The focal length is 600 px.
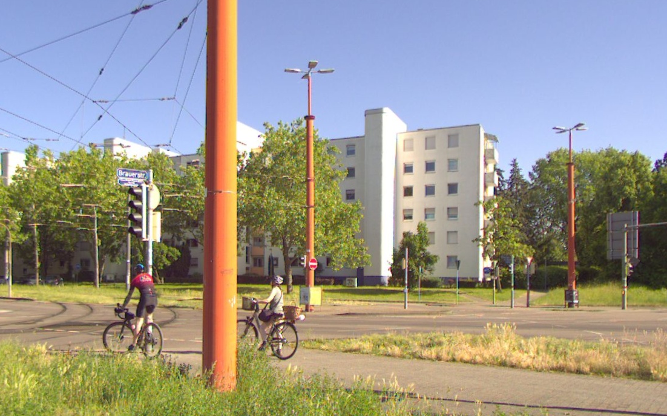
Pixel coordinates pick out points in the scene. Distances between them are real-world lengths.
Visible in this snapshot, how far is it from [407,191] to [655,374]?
6600 centimetres

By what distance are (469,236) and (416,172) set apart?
15.8m

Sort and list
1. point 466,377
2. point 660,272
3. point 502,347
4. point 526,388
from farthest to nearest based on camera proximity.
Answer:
1. point 660,272
2. point 502,347
3. point 466,377
4. point 526,388

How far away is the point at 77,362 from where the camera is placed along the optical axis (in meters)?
7.36

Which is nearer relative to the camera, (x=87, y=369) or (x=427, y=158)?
(x=87, y=369)

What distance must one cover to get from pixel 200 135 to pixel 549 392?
5.69 metres

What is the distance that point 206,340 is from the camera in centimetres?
732

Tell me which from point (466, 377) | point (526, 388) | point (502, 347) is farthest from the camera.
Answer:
point (502, 347)

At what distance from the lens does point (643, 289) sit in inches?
2346

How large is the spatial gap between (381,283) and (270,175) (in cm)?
1793

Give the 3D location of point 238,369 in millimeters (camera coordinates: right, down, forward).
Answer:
(-1206, 1976, 7395)

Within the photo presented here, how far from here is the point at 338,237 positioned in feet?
190

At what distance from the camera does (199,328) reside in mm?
7361

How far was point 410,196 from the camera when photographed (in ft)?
247

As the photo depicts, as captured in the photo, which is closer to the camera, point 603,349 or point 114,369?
point 114,369

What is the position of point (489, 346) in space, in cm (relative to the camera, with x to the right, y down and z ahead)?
(300, 261, 1189)

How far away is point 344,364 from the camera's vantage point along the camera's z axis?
10372mm

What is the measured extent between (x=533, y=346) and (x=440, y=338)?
1825 millimetres

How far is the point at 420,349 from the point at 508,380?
320cm

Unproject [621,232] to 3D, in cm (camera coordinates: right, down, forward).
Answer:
(1952, 178, 4412)

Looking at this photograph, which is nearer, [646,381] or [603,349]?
[646,381]

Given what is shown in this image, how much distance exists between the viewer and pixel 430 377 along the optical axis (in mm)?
9095

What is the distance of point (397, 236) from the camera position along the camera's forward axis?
75353 mm
